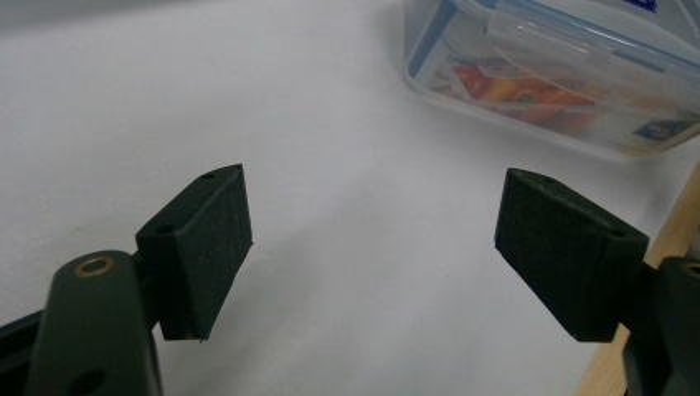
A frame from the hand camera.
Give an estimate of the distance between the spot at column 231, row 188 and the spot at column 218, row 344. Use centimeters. 5.9 cm
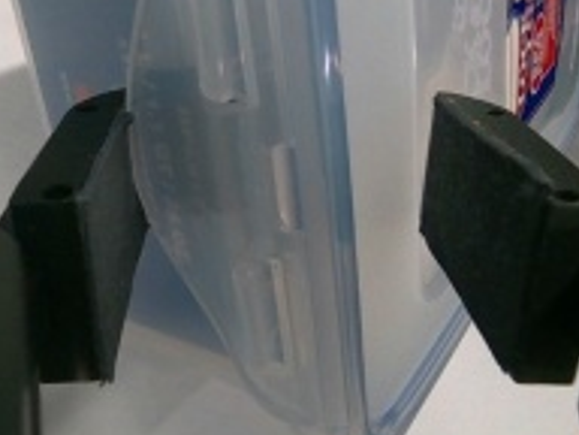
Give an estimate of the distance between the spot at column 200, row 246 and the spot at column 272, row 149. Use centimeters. 2.4 cm
